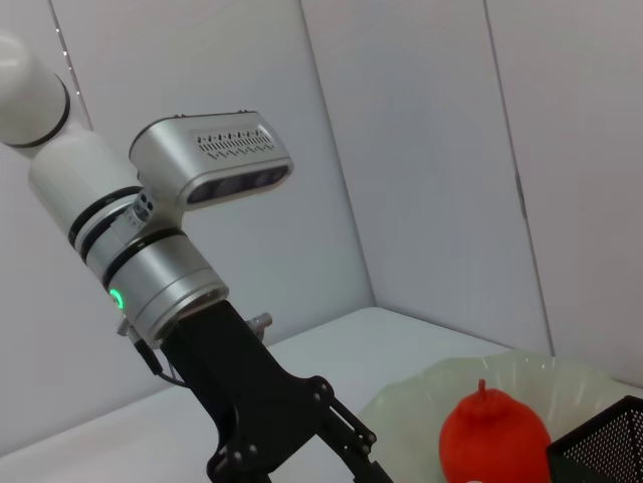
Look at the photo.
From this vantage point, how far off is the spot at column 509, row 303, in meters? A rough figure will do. 0.70
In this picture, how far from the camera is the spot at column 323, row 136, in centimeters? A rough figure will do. 95
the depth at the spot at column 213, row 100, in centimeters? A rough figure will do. 87
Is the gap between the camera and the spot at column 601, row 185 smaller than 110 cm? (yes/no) Yes.
